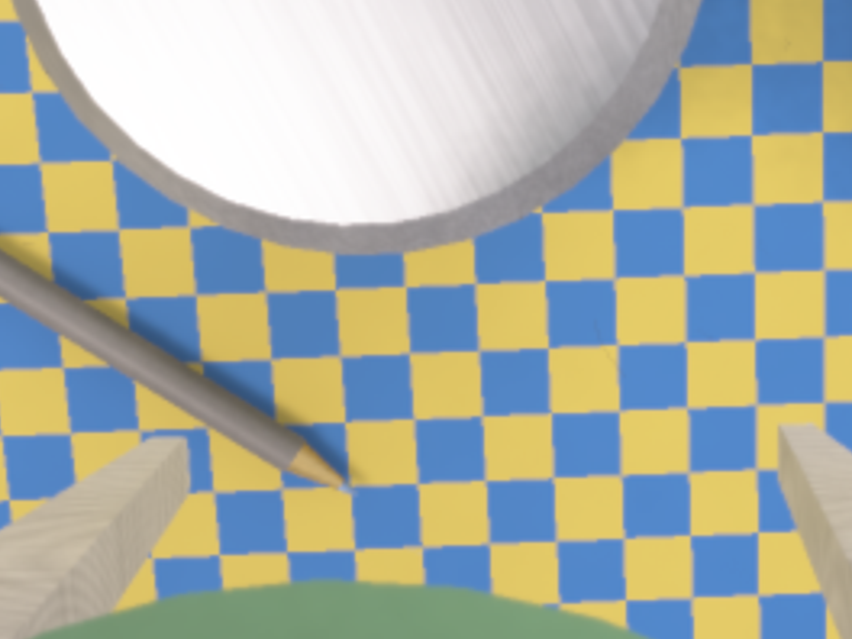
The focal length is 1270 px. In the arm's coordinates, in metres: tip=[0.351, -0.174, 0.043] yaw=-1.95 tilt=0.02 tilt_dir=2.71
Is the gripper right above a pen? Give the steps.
Pen: pixel (40, 298)
Spot straight below the gripper: (514, 248)
Error right in the picture ~ -0.088 m
Error up in the picture ~ -0.006 m
Picture right, in the arm's axes = (cos(yaw), sin(yaw)) = (cos(-1.95), sin(-1.95)) = (-0.370, -0.929)
Picture up, in the arm's axes = (-sin(yaw), cos(yaw)) = (0.929, -0.370)
Move = error right * picture right + error up * picture up = -0.088 * (-0.370, -0.929) + (-0.006) * (0.929, -0.370) = (0.027, 0.084) m
Goal = tip + move = (0.351, -0.174) + (0.027, 0.084) = (0.378, -0.090) m
Distance to move = sqrt(0.027**2 + 0.084**2) = 0.088 m
Lined up (within 0.02 m)? 0.088 >= 0.02, so no
